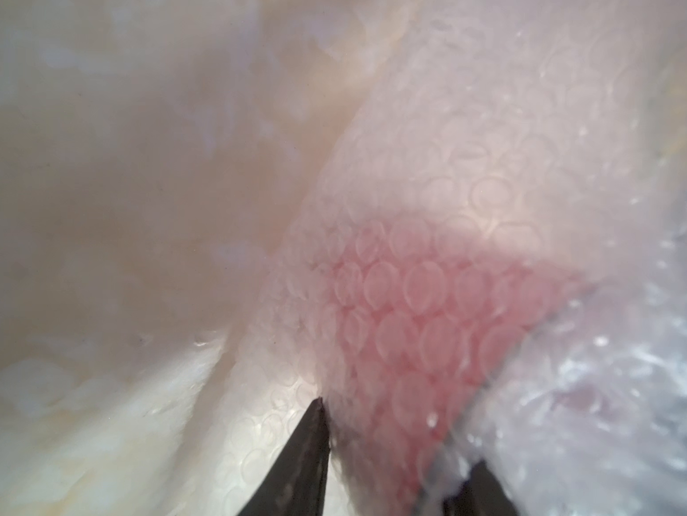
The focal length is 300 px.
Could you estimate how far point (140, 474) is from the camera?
11.4 cm

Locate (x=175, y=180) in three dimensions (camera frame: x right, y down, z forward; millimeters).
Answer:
(-54, -24, 102)

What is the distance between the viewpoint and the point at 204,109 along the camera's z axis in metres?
0.10

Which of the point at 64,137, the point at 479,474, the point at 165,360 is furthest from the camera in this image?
the point at 165,360

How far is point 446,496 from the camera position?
65 millimetres

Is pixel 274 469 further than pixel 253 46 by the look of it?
No

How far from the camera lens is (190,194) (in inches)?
4.12

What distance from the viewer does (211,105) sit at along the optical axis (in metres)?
0.10

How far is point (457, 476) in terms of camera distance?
6.4cm

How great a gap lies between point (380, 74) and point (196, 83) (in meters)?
0.07

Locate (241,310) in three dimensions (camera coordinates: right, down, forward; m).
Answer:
(-0.038, 0.018, 0.119)

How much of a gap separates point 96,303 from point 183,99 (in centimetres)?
6.5

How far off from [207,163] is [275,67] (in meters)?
0.04

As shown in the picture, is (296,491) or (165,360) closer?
(296,491)

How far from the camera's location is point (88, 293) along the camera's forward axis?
9.8 centimetres

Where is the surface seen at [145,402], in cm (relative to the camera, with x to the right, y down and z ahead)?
(-6.7, 4.6, 11.0)

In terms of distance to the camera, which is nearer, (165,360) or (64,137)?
(64,137)

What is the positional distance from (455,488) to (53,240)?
122 mm

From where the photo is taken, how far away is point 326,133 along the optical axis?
4.73 inches

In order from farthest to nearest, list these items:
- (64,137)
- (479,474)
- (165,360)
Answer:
(165,360), (64,137), (479,474)

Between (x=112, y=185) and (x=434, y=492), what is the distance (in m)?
0.12

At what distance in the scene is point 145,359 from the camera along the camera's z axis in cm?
10.8
